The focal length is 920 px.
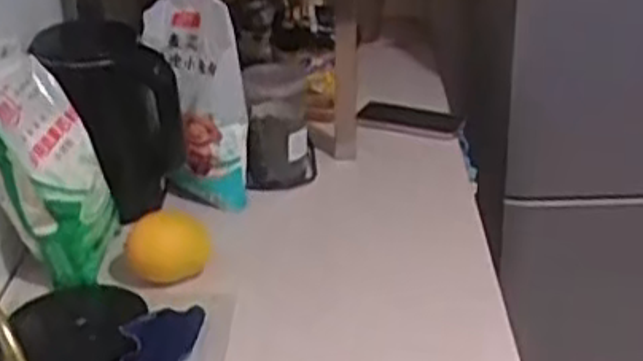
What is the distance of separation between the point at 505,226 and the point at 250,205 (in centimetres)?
43.6

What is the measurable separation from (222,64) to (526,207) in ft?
1.724

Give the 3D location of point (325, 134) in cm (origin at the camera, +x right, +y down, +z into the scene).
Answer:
(0.5, -6.2, 123.7)

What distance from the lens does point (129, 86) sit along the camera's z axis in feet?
3.353

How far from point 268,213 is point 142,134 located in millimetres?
188

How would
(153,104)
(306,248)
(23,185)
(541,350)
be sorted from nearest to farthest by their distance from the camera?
(23,185), (153,104), (306,248), (541,350)

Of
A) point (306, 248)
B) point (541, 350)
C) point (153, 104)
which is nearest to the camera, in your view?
point (153, 104)

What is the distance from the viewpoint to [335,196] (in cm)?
117.7

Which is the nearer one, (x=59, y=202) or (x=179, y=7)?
(x=59, y=202)

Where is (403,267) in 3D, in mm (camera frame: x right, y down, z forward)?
(103, 110, 1157)

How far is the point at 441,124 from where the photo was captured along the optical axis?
1.291 meters

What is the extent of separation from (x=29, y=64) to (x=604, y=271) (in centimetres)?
92.9

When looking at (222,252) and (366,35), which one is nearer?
(222,252)

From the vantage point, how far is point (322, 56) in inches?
50.76

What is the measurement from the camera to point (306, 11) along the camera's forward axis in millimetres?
1317

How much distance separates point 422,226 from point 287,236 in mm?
173

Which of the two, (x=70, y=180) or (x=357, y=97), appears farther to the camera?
(x=357, y=97)

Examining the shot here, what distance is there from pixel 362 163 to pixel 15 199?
457 mm

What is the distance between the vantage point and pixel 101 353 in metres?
0.904

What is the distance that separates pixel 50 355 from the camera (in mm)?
938

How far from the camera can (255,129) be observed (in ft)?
3.683

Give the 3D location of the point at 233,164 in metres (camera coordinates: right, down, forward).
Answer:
(-0.104, -0.019, 1.094)

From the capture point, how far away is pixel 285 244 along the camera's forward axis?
1154 millimetres
